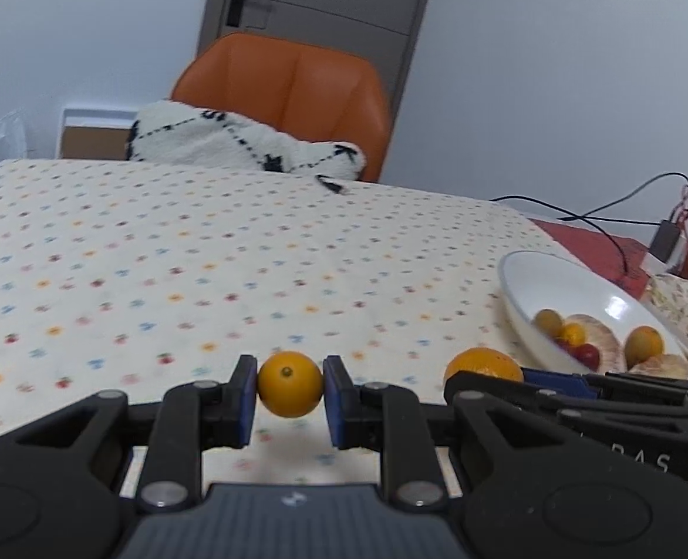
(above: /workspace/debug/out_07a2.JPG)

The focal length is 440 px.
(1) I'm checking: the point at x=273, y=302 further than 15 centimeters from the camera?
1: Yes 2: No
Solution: 1
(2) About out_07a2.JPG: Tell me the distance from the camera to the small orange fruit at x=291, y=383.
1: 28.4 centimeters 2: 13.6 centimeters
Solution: 2
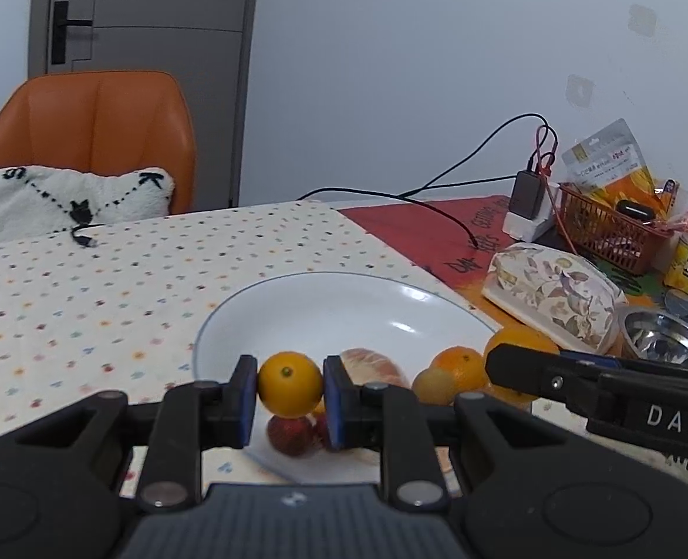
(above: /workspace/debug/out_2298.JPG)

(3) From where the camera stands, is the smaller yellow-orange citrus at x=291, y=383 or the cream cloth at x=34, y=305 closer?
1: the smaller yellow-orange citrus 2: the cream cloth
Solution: 1
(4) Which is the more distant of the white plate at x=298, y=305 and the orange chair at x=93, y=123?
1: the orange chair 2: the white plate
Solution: 1
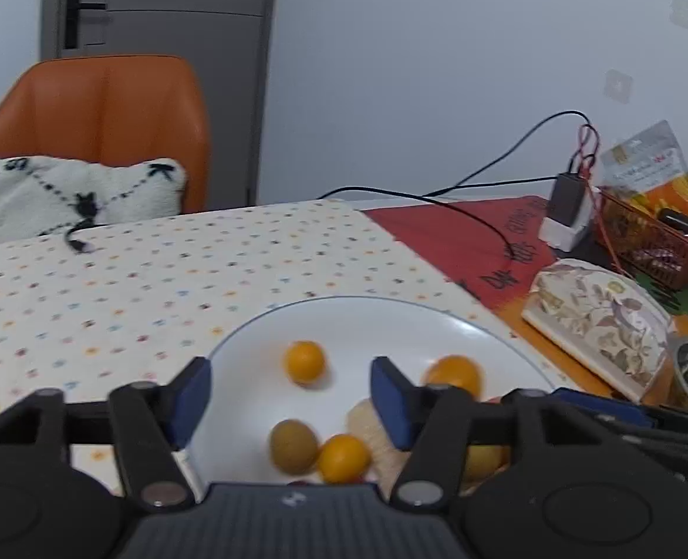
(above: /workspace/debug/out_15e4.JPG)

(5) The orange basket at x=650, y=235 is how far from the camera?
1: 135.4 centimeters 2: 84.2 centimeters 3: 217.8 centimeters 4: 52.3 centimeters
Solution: 4
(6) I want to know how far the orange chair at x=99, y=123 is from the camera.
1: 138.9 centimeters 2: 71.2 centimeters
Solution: 2
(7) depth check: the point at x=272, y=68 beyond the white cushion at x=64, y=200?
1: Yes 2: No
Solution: 1
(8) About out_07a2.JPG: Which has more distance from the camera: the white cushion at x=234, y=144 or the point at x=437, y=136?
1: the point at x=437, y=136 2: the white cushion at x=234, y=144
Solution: 1
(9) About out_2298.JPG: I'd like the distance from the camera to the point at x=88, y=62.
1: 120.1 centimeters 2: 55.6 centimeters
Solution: 1
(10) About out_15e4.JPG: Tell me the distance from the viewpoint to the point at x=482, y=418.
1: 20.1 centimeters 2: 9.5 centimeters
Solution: 2
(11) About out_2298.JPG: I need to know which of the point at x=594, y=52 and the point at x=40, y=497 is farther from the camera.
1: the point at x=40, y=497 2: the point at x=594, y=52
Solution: 2
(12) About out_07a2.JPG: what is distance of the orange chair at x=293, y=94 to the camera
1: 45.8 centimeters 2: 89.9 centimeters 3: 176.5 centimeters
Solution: 2
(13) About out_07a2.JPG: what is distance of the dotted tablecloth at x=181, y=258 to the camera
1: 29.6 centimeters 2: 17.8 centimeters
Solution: 1
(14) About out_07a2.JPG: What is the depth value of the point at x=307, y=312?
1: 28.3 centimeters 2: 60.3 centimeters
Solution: 1
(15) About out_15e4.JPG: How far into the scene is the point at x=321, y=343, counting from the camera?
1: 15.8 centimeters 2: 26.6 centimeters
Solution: 2
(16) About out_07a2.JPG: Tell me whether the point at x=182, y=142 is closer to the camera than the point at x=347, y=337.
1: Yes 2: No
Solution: 2
